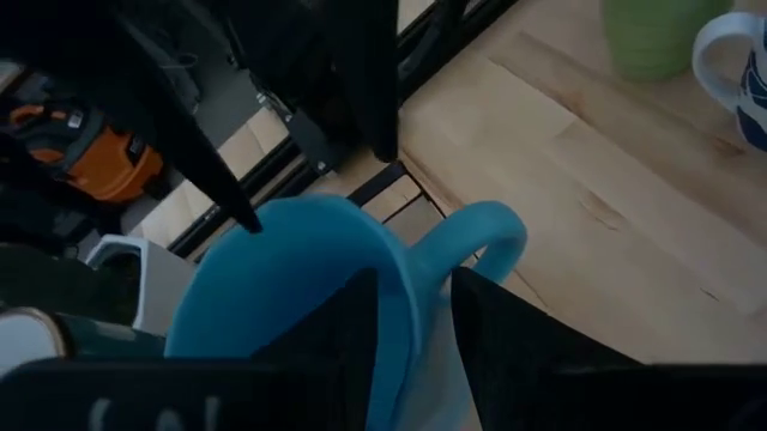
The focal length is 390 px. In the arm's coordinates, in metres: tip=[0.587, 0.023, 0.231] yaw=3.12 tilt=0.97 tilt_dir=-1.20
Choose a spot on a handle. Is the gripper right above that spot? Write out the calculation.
Handle: pixel (491, 234)
Where the gripper would land: (421, 286)
Gap right in the picture ≈ 0.020 m
Gap up in the picture ≈ 0.015 m
Picture right, in the arm's axes = (cos(yaw), sin(yaw)) = (cos(3.12), sin(3.12)) = (-1.000, 0.022)
Picture up, in the arm's axes = (-sin(yaw), cos(yaw)) = (-0.022, -1.000)
Move = gap right × picture right + gap up × picture up = 0.020 × (-1.000, 0.022) + 0.015 × (-0.022, -1.000) = (-0.020, -0.015) m
Goal = tip + move = (0.587, 0.023) + (-0.020, -0.015) = (0.567, 0.008) m
Distance to move = √((-0.020)² + (-0.015)²) = 0.025 m
Lined up (within 0.02 m)? 0.025 ≥ 0.02, so no
